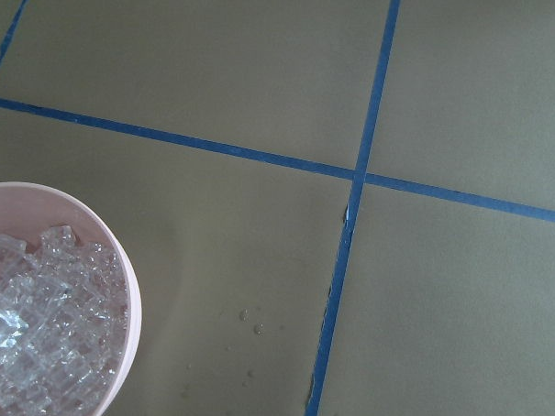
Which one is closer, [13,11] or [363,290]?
[363,290]

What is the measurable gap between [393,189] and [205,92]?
0.691 ft

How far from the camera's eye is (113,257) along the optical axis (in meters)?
0.350

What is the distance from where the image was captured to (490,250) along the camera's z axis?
376 mm

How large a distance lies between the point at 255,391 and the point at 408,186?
226 mm

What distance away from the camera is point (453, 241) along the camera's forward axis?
380mm

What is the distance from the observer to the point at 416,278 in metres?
0.373

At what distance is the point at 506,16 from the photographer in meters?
0.438

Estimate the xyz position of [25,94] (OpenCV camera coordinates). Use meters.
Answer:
(-0.265, -0.119, 0.440)

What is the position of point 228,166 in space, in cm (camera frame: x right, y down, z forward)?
(-4.7, -4.0, 40.8)

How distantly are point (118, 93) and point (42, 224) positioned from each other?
0.517 ft

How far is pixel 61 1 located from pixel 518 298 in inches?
21.89

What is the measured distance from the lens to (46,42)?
45.6 cm

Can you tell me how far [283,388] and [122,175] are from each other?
0.806 feet

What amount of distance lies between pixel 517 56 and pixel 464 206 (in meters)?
0.171

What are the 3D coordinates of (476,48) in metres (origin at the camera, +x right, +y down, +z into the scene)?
(0.201, -0.162, 0.429)

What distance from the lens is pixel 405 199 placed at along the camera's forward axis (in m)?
0.392

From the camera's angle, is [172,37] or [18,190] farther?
[172,37]

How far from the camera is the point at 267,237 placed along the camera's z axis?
1.273ft

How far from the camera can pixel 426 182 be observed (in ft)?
1.296

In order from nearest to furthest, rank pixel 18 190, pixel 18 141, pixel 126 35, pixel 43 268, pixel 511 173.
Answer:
1. pixel 18 190
2. pixel 43 268
3. pixel 511 173
4. pixel 18 141
5. pixel 126 35

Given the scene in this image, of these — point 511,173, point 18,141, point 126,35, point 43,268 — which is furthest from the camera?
point 126,35

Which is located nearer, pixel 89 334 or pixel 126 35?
pixel 89 334
